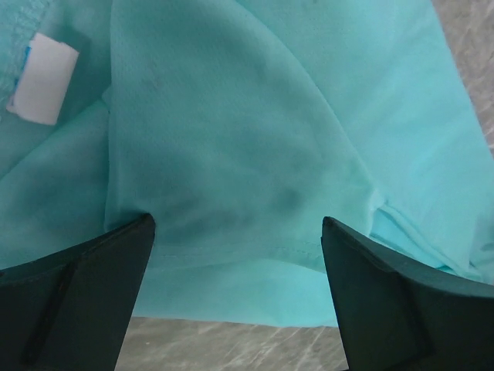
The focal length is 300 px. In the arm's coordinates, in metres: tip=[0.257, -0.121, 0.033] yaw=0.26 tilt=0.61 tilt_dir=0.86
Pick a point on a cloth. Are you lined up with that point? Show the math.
Cloth: pixel (242, 121)
Spot straight below the gripper: (221, 208)
Gap right in the image ≈ 0.015 m
Gap up in the image ≈ 0.044 m
Image right, in the arm's axes = (cos(yaw), sin(yaw)) = (cos(0.26), sin(0.26)) = (0.966, 0.257)
Image up, in the arm's axes = (-sin(yaw), cos(yaw)) = (-0.257, 0.966)
Move = gap right × image right + gap up × image up = 0.015 × (0.966, 0.257) + 0.044 × (-0.257, 0.966) = (0.003, 0.046) m
Target = tip + move = (0.257, -0.121) + (0.003, 0.046) = (0.260, -0.075) m
Length of the move = √(0.003² + 0.046²) = 0.046 m
Lined up (within 0.02 m)? 0.046 ≥ 0.02, so no
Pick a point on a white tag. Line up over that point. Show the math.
White tag: pixel (36, 100)
Spot straight below the gripper: (221, 208)
Gap right in the image ≈ -0.066 m
Gap up in the image ≈ 0.064 m
Image right, in the arm's axes = (cos(yaw), sin(yaw)) = (cos(0.26), sin(0.26)) = (0.966, 0.257)
Image up, in the arm's axes = (-sin(yaw), cos(yaw)) = (-0.257, 0.966)
Move = gap right × image right + gap up × image up = -0.066 × (0.966, 0.257) + 0.064 × (-0.257, 0.966) = (-0.080, 0.045) m
Target = tip + move = (0.257, -0.121) + (-0.080, 0.045) = (0.177, -0.076) m
Length of the move = √((-0.080)² + 0.045²) = 0.092 m
Lined up before moving (within 0.02 m)? 0.092 ≥ 0.02, so no
